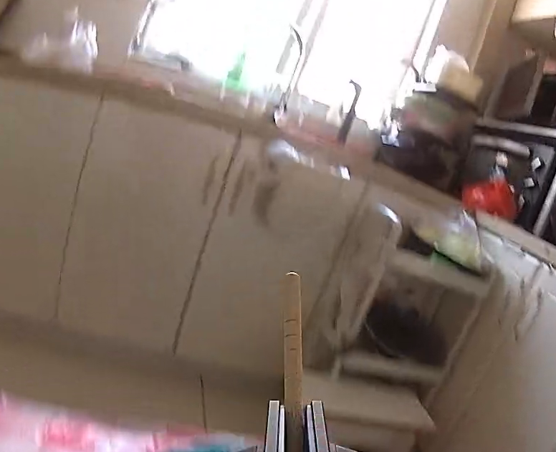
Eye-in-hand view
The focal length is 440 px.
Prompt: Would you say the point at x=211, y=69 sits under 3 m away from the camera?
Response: yes

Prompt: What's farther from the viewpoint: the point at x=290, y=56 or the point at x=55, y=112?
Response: the point at x=290, y=56

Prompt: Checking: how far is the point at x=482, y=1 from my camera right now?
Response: 1.65 m

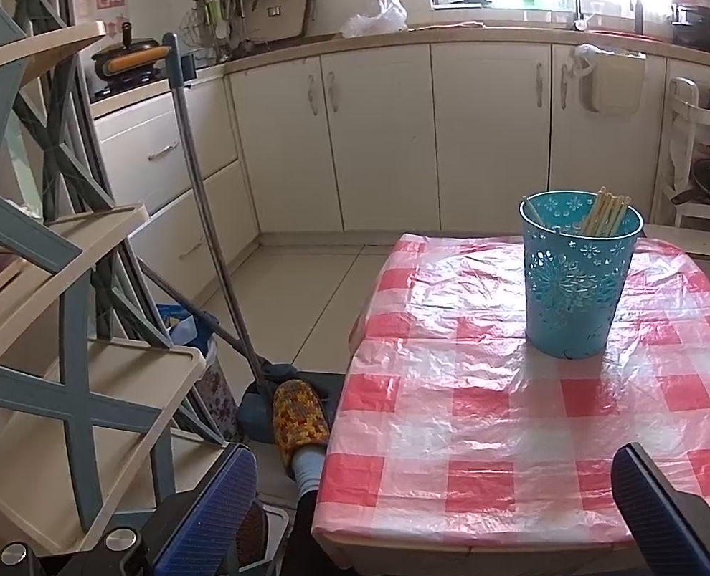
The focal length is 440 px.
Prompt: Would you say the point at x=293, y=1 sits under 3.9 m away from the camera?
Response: yes

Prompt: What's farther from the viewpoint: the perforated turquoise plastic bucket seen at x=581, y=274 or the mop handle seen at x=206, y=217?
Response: the mop handle

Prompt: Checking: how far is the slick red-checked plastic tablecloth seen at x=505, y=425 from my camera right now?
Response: 0.39 m

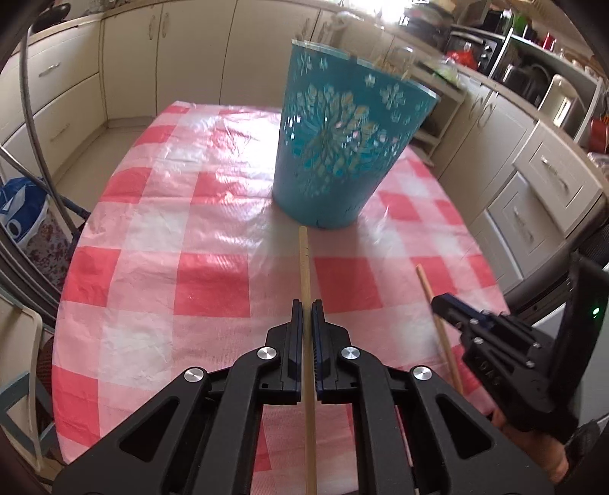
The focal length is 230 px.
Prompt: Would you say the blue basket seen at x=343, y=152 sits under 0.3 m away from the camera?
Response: yes

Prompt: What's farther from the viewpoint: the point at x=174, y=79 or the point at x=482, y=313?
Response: the point at x=174, y=79

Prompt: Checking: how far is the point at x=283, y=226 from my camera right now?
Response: 0.22 m

